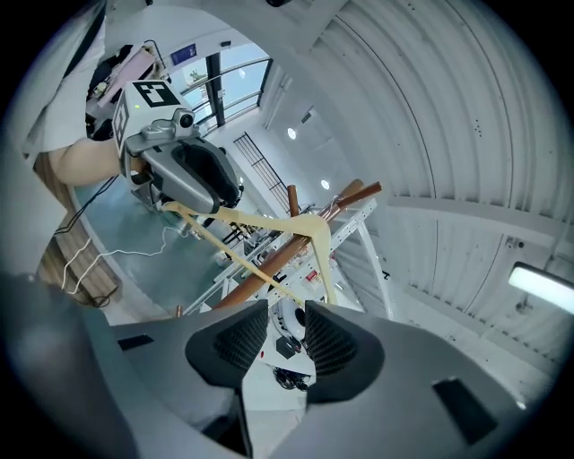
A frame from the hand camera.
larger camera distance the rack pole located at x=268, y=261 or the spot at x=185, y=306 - the spot at x=185, y=306
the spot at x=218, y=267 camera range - 264.4 cm
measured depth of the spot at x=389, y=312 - 96.8 cm
